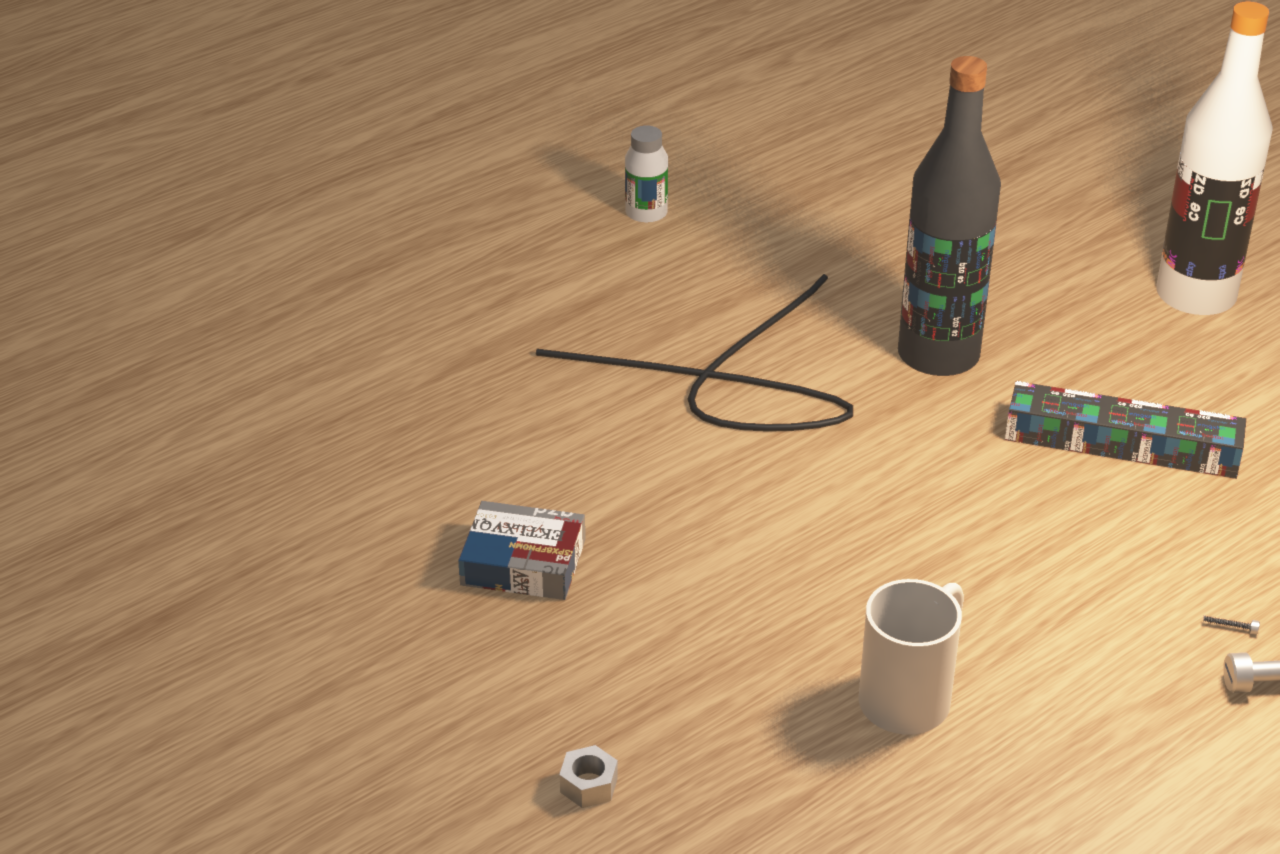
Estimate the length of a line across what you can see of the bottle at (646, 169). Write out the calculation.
Real span ≈ 9.6 cm
Endpoints: (646, 126), (646, 221)
Apparent span = 221 - 126 = 95 px
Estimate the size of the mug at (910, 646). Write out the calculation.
Real span ≈ 11.6 cm
Endpoints: (901, 733), (917, 580)
Apparent span = √((917 - 901)² + (733 - 580)²) = 154 px
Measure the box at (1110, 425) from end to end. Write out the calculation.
Real span ≈ 19.9 cm
Endpoints: (1009, 409), (1243, 448)
Apparent span = √((1243 - 1009)² + (448 - 409)²) = 237 px
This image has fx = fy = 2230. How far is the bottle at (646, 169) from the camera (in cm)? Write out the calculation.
Distance = focal length · real span / apparent span = 2230 · 9.6 / 95 = 225.3 cm
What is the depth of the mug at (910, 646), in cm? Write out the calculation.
Distance = focal length · real span / apparent span = 2230 · 11.6 / 154 = 168.0 cm
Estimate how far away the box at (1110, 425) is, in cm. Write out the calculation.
Distance = focal length · real span / apparent span = 2230 · 19.9 / 237 = 187.2 cm
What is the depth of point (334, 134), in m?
2.343
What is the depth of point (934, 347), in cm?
200.8
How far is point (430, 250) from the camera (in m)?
2.181
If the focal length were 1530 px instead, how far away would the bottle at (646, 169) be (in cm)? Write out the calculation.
Distance = focal length · real span / apparent span = 1530 · 9.6 / 95 = 154.6 cm
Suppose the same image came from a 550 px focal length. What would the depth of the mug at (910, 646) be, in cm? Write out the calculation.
Distance = focal length · real span / apparent span = 550 · 11.6 / 154 = 41.4 cm
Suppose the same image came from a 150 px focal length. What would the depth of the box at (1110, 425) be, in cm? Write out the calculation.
Distance = focal length · real span / apparent span = 150 · 19.9 / 237 = 12.6 cm
